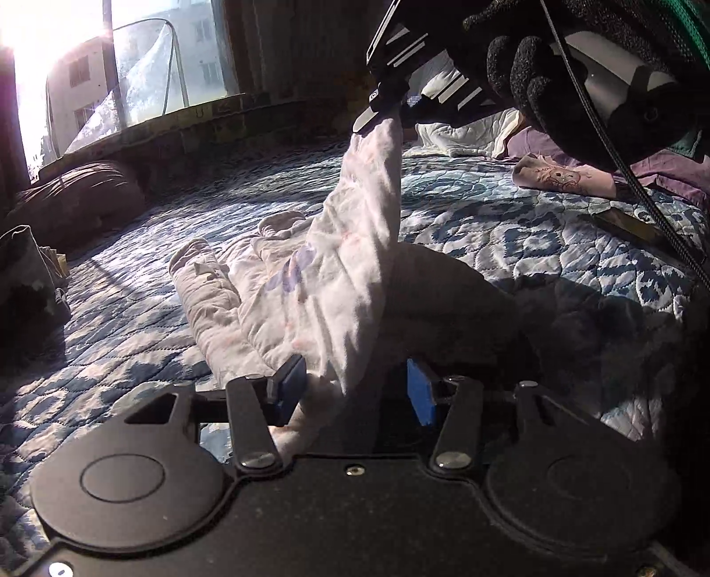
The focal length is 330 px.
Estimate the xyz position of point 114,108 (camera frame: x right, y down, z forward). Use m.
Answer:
(-1.250, -0.913, 1.174)

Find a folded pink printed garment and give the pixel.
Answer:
(563, 177)

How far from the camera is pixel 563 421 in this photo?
2.62 inches

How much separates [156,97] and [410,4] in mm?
1751

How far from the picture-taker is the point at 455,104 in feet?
0.690

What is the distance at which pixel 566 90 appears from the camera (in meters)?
0.115

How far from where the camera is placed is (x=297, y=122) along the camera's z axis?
5.697ft

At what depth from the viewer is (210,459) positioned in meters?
0.055

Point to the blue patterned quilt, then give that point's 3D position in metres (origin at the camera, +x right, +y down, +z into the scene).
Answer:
(510, 222), at (0.194, -0.081, 0.381)

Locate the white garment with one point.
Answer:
[328,284]

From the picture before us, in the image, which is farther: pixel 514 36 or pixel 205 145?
pixel 205 145

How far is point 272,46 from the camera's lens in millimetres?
1432

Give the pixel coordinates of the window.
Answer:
(133,66)

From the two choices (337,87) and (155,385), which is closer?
(155,385)

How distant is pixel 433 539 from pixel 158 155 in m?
1.862

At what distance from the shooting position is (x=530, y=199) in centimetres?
45.0

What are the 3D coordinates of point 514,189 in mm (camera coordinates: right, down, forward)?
(276, -169, 518)

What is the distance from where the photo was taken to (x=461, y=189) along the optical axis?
1.796ft

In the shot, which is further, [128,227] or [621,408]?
[128,227]

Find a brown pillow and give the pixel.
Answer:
(75, 199)

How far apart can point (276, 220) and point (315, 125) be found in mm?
1622

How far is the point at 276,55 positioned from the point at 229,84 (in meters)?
0.311
